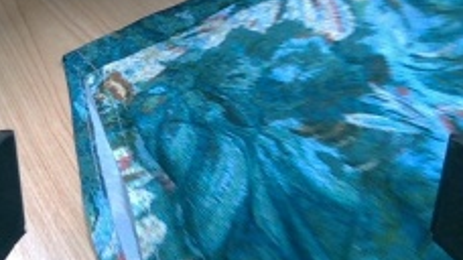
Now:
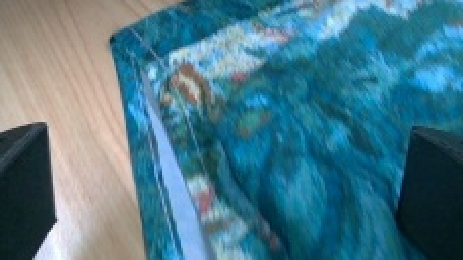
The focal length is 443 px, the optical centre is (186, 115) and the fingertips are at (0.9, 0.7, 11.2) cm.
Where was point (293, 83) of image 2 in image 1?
[184, 78]
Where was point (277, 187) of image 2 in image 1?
[165, 141]
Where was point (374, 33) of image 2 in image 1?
[242, 44]
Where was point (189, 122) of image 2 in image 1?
[117, 112]
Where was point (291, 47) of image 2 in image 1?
[184, 56]
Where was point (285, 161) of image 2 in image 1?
[170, 124]
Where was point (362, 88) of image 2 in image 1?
[234, 81]
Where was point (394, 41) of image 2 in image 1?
[256, 49]
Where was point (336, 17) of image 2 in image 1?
[216, 34]
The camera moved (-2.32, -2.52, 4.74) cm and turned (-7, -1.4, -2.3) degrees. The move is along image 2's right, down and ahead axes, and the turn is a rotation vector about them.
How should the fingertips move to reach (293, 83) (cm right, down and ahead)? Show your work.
Match in image 1: (184, 78)
Lens distortion: small
Without the rotation = (184, 78) rotated by (7, 1.4, 2.3) degrees = (198, 23)
Shift in x = 198 - 293 = -95 px
Pixels from centre = 198 - 186 = 12 px
Depth = (focal length × move right - pixels from centre × move ahead) / shift = (443 × (-2.32) - 12 × 4.74) / (-95) = (-1027.76 - 56.88) / (-95) = -1084.64 / (-95) = 11.4 cm
Right of the camera = (x - centre x) × depth / focal length = (293 - 186) × 11.4 / 443 = 2.8 cm
Down from the camera = (y - centre y) × depth / focal length = (83 - 115) × 11.4 / 443 = -0.8 cm
Offset = (right, down, depth) - fingertips = (2.8, -0.8, 11.4) - (0.9, 0.7, 11.2) = (1.9, -1.5, 0.2) cm
Would closing now pinch that exact spot? maybe
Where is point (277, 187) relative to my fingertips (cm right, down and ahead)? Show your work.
Match in image 1: (165, 141)
Lens distortion: small
Without the rotation = (165, 141) rotated by (7, 1.4, 2.3) degrees = (176, 86)
Shift in x = 176 - 277 = -101 px
Pixels from centre = 176 - 186 = -10 px
Depth = (focal length × move right - pixels from centre × move ahead) / shift = (443 × (-2.32) - (-10) × 4.74) / (-101) = (-1027.76 - (-47.4)) / (-101) = -980.36 / (-101) = 9.7 cm
Right of the camera = (x - centre x) × depth / focal length = (277 - 186) × 9.7 / 443 = 2.0 cm
Down from the camera = (y - centre y) × depth / focal length = (187 - 115) × 9.7 / 443 = 1.6 cm
Offset = (right, down, depth) - fingertips = (2.0, 1.6, 9.7) - (0.9, 0.7, 11.2) = (1.1, 0.9, -1.5) cm
Would closing now pinch that exact spot? yes
